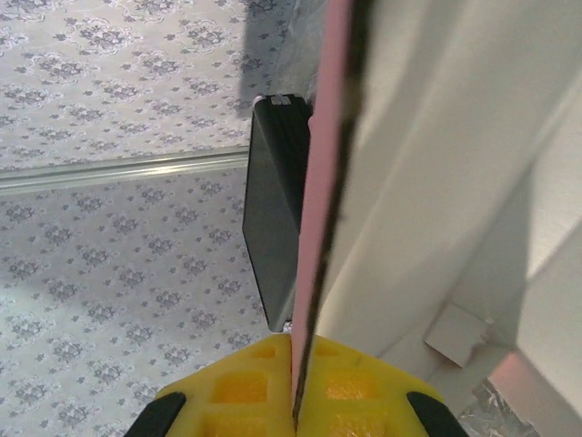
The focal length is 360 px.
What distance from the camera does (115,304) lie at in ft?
2.366

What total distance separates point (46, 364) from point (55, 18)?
1.973ft

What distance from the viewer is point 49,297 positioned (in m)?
0.697

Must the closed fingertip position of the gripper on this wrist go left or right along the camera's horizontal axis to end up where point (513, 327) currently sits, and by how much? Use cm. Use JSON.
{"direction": "right", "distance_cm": 11.5}

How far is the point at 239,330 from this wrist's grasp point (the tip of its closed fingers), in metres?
0.708

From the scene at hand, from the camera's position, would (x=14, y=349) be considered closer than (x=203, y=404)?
No

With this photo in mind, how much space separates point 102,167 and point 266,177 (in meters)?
0.521

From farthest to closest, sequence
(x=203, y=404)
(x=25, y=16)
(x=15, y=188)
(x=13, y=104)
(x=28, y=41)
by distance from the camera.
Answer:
(x=15, y=188) > (x=13, y=104) > (x=28, y=41) > (x=25, y=16) > (x=203, y=404)

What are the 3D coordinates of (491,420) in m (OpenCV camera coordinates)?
(0.128, 0.129, 0.226)

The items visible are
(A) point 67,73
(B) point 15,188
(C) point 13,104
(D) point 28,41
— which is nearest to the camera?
(D) point 28,41

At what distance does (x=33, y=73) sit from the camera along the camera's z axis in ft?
1.573

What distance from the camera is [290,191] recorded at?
13.58 inches

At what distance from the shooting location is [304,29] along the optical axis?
16.02 inches

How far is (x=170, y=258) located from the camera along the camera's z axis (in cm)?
77.1

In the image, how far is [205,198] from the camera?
2.704 feet

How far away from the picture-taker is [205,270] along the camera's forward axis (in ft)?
2.561

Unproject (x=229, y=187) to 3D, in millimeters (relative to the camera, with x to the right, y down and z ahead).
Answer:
(-149, -76, 845)

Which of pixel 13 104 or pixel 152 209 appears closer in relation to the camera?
pixel 13 104

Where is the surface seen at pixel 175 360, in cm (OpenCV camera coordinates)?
(-23.8, 28.9, 71.8)

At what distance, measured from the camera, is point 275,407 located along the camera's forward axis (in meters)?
0.060

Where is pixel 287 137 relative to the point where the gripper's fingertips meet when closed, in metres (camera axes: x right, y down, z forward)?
(-0.006, -0.123, 0.286)

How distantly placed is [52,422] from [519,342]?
2.582ft

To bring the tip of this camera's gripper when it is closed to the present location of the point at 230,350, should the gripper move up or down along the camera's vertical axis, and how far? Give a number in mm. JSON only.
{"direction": "down", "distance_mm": 241}

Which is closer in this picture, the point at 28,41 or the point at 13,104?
the point at 28,41

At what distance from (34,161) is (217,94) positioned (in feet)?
1.320

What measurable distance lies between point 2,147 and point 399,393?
0.792 meters

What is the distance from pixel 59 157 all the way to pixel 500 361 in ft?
2.616
